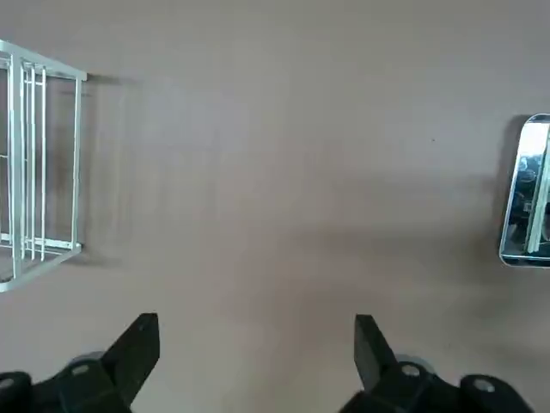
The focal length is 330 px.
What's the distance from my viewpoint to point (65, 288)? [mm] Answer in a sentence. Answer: From the viewpoint of this photo, point (65, 288) is 625 mm away.
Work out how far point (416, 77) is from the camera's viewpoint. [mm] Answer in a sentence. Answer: From where the picture was taken, point (416, 77) is about 553 mm away.
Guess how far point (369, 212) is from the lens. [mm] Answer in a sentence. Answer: The estimated depth of point (369, 212) from the camera is 593 mm.
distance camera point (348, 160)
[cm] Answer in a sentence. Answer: The range from the camera to point (348, 160) is 57.8 cm.
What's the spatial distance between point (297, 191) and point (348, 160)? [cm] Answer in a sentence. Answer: distance from point (297, 191) to point (348, 160) is roughly 10.3 cm
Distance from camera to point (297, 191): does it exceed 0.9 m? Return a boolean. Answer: false
